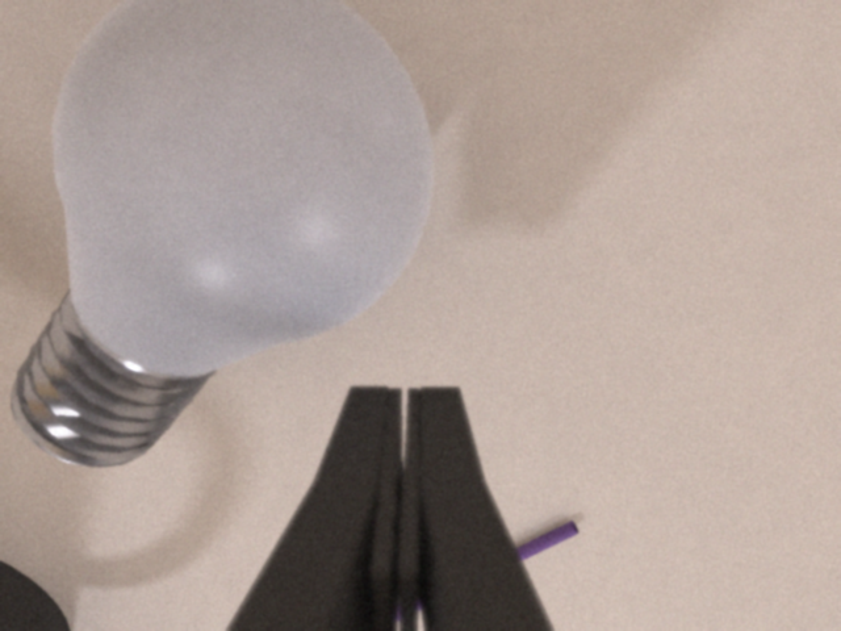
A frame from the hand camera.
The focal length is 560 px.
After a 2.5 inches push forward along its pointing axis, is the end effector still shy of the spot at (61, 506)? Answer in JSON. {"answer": false}
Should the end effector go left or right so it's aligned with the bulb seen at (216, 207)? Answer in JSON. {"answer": "left"}
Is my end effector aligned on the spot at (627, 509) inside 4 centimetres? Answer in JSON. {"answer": false}
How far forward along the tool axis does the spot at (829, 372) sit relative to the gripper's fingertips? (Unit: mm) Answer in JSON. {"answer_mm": 33}
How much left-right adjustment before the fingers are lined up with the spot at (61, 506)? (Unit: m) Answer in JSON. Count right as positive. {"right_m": -0.093}
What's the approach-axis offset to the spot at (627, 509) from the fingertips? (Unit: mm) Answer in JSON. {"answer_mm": 35}
